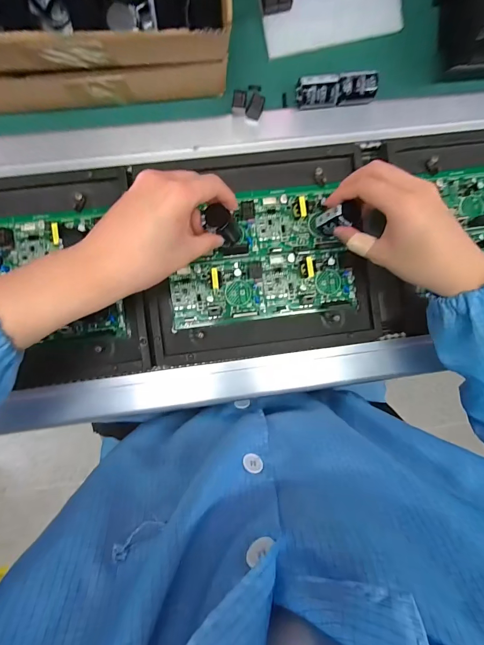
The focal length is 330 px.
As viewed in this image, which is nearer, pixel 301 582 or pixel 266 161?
pixel 301 582

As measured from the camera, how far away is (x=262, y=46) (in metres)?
0.376

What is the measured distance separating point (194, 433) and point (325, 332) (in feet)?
0.631

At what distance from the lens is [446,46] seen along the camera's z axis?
1.254ft

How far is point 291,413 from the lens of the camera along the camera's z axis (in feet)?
1.236

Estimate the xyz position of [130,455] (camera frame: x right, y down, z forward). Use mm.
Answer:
(-111, 133, 330)

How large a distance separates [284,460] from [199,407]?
0.144 m

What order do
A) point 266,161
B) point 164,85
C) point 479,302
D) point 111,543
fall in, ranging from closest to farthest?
point 111,543 < point 479,302 < point 164,85 < point 266,161

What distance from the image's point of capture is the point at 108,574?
217 mm

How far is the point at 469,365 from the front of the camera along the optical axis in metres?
0.301

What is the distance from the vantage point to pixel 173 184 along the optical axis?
0.819 ft

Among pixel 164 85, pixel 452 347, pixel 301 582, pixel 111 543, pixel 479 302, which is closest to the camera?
pixel 301 582

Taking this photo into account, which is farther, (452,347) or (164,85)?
(164,85)

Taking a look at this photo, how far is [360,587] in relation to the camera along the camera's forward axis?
0.543ft

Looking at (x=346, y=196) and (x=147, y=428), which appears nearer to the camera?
(x=346, y=196)

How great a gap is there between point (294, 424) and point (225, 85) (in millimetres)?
393

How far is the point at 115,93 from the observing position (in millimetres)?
344

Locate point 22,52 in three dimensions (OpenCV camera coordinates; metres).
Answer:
(-0.176, -0.216, 0.264)

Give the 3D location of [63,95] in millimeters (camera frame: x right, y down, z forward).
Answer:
(-182, -231, 337)

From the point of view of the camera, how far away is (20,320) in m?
0.221

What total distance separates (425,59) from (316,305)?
1.053ft

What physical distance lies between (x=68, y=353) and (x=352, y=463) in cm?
32.3

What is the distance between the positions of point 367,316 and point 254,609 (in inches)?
12.29
